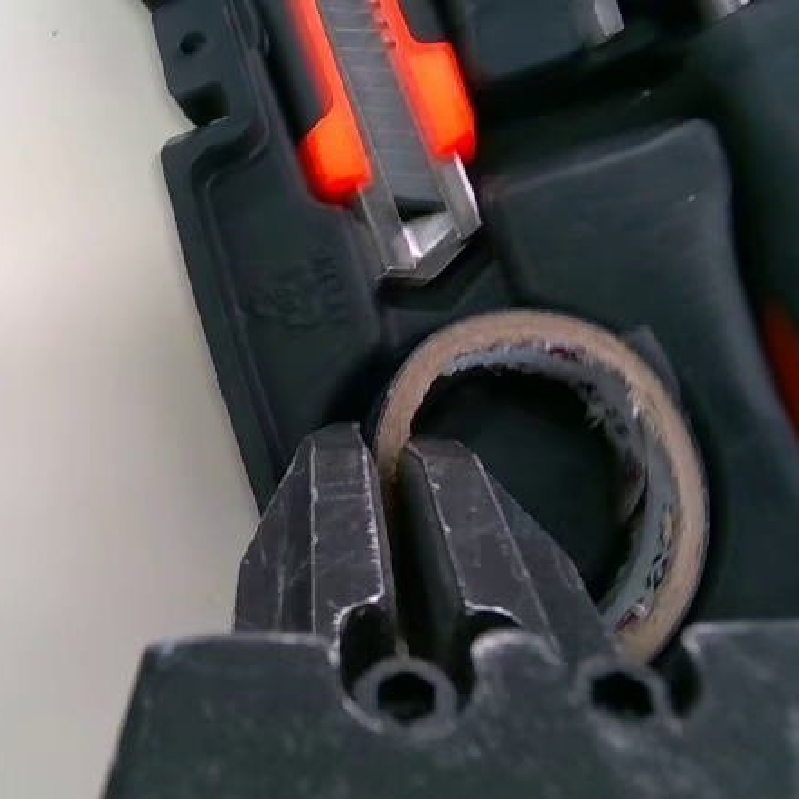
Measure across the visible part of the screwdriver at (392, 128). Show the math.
Real size ≈ 3.0 cm
Opposite edges: (300, 152), (471, 108)
Apparent size = sqrt((471 - 300)^2 + (152 - 108)^2) = 177 px
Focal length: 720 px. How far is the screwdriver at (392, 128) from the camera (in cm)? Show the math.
Depth = focal length * real size / apparent size = 720 * 3.0 / 177 = 12.2 cm
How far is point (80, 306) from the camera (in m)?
0.147
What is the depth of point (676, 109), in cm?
11.3
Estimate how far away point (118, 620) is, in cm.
13.1
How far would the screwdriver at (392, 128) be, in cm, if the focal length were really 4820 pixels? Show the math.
Depth = focal length * real size / apparent size = 4820 * 3.0 / 177 = 81.7 cm
